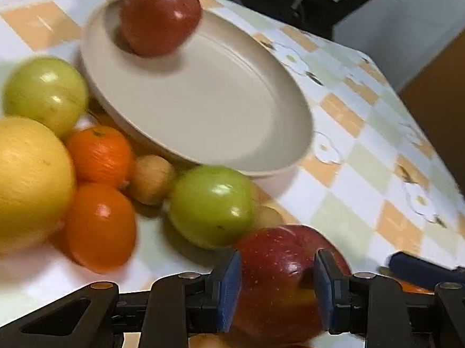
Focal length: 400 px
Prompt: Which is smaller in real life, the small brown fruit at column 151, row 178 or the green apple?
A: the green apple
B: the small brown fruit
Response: B

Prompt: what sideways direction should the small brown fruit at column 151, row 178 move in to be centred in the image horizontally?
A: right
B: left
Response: A

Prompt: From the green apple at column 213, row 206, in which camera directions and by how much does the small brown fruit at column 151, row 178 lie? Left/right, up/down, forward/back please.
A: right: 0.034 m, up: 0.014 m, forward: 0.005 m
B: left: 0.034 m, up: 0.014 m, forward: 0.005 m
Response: B

